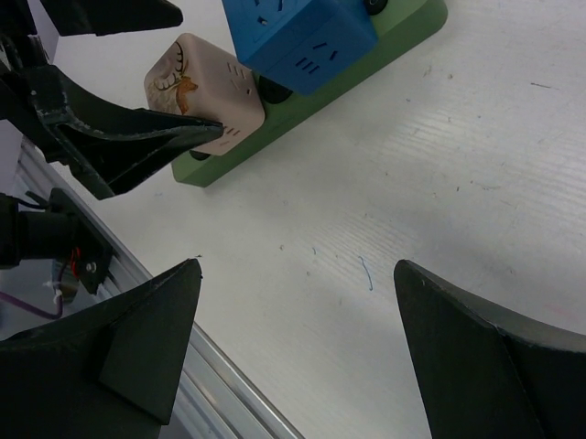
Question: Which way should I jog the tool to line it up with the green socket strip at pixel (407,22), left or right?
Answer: Right

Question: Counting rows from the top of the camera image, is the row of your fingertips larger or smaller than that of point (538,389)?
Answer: Smaller

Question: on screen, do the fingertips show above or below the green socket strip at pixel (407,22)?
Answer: Below

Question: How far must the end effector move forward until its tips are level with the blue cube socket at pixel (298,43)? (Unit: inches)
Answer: 5 inches

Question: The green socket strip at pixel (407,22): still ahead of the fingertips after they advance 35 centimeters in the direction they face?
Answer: No

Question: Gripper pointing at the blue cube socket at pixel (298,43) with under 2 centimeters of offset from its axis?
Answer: No

